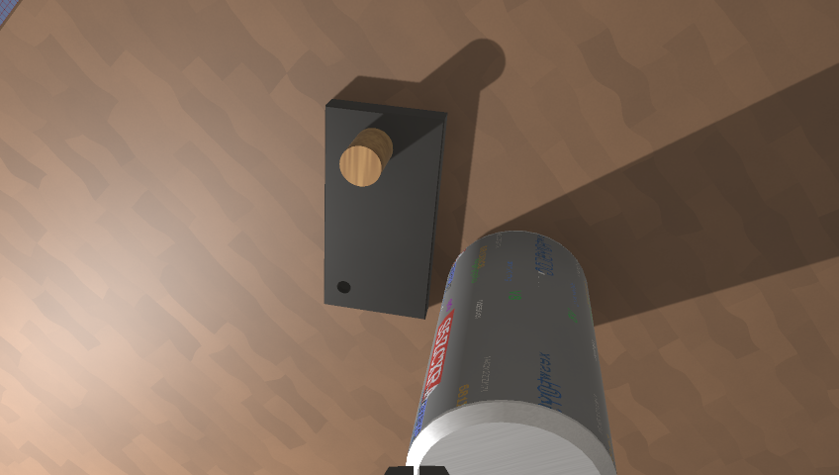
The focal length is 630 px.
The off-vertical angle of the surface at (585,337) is 0°.
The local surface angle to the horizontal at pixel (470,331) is 90°.
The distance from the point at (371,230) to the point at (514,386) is 0.120 m.
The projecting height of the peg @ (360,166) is 0.024 m.
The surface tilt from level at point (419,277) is 0°.
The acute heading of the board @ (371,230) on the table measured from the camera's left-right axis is 86°.
